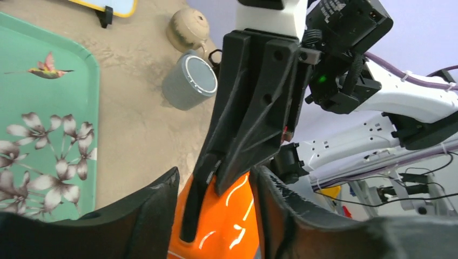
- The green floral tray near x=49, y=77 would fall on which page of a book spread, right or left, if the image is printed mirrored?
- right
- Where, right or left, would the green floral tray near x=49, y=77 be in a left-right mirrored copy of the picture?
- right
